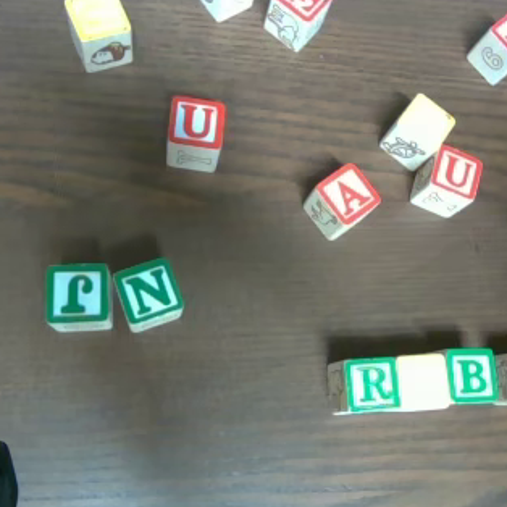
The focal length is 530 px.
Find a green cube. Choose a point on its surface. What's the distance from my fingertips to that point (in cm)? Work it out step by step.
Where the fingertips would meet: at (258, 472), depth ≈ 9.5 cm
Green cube: at (147, 284), depth ≈ 26.9 cm
Forward = object depth - fingertip depth = 26.9 - 9.5 = 17.4 cm
Right of the fingertips ≈ -5.9 cm
Down from the fingertips ≈ -3.5 cm
Distance = √(forward² + right² + down²) = √(17.4² + (-5.9)² + (-3.5)²) = 18.7 cm
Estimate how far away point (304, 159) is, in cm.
33.7
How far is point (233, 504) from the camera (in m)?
0.283
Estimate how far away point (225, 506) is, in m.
0.282
